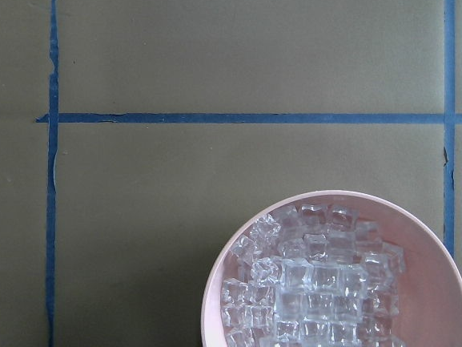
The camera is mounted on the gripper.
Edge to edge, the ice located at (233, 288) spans 0.023 metres.
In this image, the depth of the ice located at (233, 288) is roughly 0.331 metres.
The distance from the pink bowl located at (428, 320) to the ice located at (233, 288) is 0.165 metres.
